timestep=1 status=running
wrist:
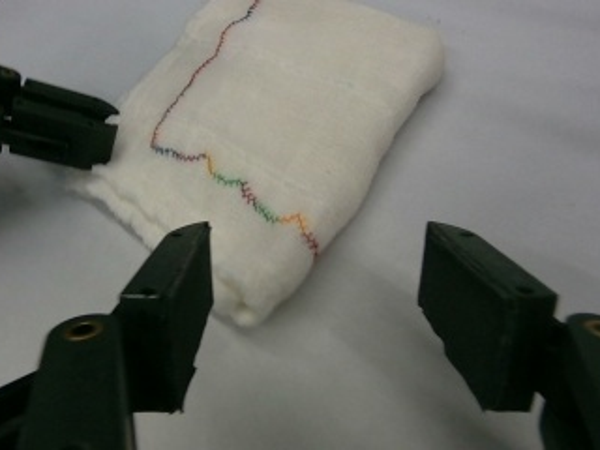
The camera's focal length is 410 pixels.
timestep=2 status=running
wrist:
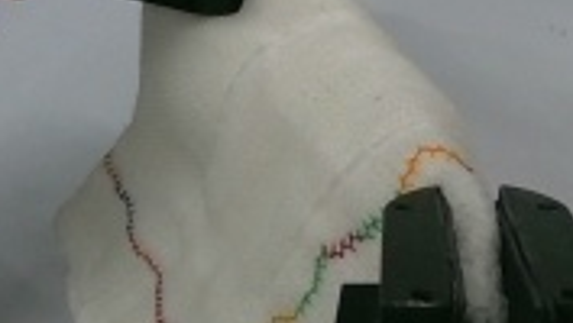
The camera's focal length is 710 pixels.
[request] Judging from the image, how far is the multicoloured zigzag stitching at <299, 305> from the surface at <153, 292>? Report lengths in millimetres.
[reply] approx. 70 millimeters
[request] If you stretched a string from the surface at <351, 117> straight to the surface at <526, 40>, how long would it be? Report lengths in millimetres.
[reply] approx. 134 millimeters
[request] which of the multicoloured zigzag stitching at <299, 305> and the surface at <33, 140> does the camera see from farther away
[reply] the surface at <33, 140>
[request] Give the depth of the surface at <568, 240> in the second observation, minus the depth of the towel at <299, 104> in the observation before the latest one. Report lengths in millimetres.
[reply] -79 millimeters
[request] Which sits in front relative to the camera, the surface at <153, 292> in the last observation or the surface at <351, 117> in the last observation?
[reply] the surface at <351, 117> in the last observation
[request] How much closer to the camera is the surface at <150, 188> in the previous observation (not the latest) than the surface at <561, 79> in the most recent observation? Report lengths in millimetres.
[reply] 51 millimeters
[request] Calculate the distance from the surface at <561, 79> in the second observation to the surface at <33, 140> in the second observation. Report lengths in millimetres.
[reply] approx. 223 millimeters
